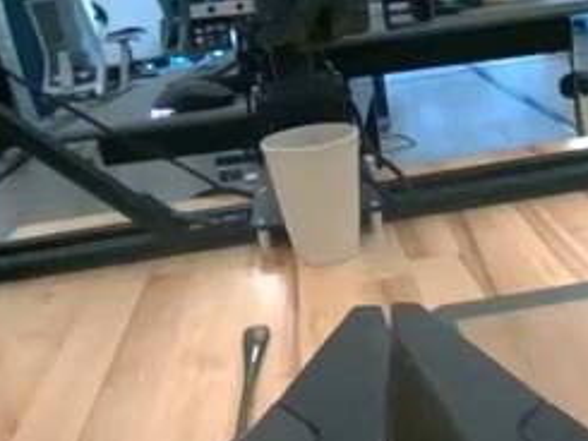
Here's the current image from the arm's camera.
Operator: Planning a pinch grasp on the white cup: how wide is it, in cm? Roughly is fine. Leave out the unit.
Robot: 7
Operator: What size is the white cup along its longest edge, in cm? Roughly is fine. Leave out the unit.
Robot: 13
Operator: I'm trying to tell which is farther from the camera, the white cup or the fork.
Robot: white cup
